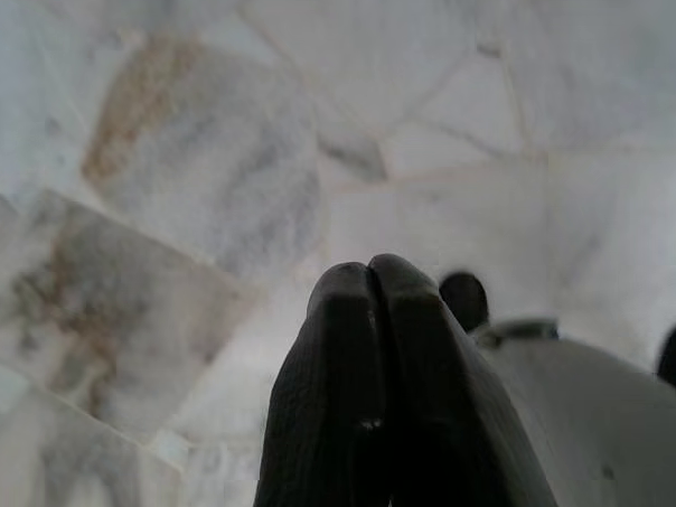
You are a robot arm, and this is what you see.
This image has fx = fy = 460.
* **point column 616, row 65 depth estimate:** 62 cm
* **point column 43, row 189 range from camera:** 79 cm
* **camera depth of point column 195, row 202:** 72 cm
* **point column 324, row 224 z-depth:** 68 cm
